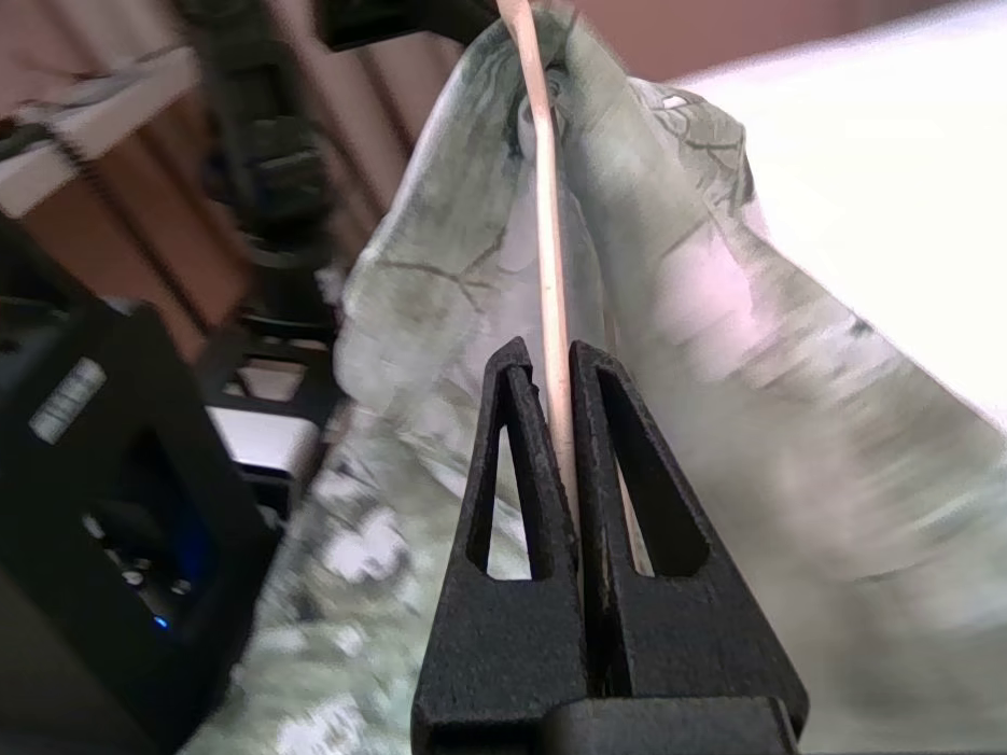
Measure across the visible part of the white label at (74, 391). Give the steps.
Physical size: about 3.8 cm
Edge pixels: (38, 436), (97, 365)
Size in pixels = sqrt((97 - 38)^2 + (436 - 365)^2) = 92 px
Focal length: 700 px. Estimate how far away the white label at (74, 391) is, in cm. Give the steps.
Depth = focal length * physical size / size in pixels = 700 * 3.8 / 92 = 28.9 cm
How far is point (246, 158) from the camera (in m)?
0.53
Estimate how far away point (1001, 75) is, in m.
0.56
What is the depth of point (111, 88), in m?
1.26
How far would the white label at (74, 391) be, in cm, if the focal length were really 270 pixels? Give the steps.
Depth = focal length * physical size / size in pixels = 270 * 3.8 / 92 = 11.2 cm
